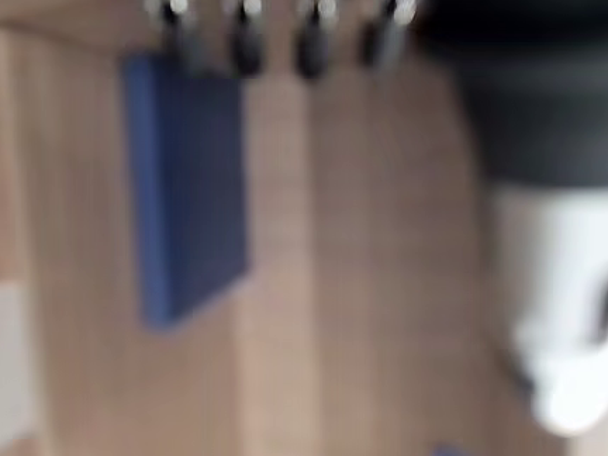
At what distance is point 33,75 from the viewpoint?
1.016 ft

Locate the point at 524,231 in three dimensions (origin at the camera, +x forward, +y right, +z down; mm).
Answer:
(70, 34, 1)

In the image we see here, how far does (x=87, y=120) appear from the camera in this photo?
362mm

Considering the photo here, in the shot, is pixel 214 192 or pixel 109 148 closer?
pixel 109 148

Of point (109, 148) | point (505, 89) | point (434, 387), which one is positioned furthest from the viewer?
point (434, 387)

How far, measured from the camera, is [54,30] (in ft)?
1.066

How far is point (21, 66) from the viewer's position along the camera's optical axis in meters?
0.301

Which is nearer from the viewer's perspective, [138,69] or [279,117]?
[138,69]

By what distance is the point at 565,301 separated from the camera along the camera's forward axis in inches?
2.78

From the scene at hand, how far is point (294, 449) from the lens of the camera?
0.581 m

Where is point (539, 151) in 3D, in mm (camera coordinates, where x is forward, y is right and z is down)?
(64, 33, -11)

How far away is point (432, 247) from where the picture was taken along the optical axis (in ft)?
1.590

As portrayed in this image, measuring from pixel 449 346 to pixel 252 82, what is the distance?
407mm

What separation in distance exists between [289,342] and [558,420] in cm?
51.9

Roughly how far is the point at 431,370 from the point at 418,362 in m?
0.016

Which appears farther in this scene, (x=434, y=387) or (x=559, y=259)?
(x=434, y=387)

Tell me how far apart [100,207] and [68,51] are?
0.408 feet

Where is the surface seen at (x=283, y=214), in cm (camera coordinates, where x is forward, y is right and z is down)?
(58.5, -2.7, -1.7)

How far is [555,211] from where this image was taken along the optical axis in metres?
0.066

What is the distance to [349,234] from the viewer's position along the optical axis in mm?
539

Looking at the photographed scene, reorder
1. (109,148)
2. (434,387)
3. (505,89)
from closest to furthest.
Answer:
(505,89) < (109,148) < (434,387)

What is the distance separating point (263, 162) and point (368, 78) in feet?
0.557

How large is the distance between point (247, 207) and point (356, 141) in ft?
0.556
